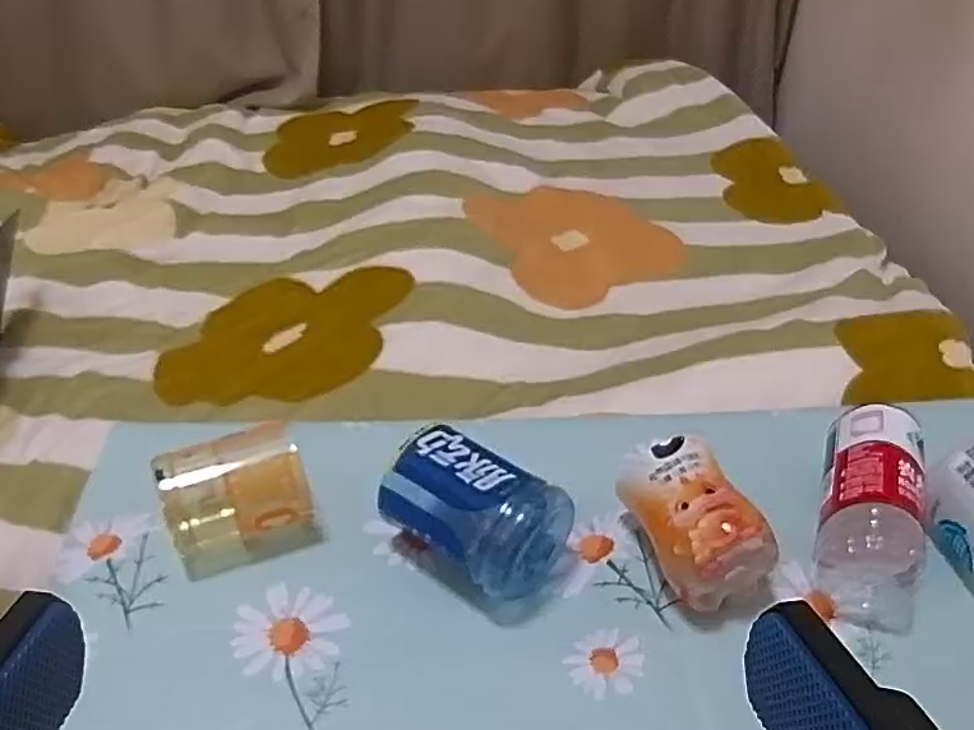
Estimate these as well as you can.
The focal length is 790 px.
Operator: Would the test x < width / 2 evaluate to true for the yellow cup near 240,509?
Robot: yes
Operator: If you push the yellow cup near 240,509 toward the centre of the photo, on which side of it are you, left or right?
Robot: left
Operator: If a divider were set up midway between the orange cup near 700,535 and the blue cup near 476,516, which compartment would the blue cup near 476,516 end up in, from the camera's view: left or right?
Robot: left
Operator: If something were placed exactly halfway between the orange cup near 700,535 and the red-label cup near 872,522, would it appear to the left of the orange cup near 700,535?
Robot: no
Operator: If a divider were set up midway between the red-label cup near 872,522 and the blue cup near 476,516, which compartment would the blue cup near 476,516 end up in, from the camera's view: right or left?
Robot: left
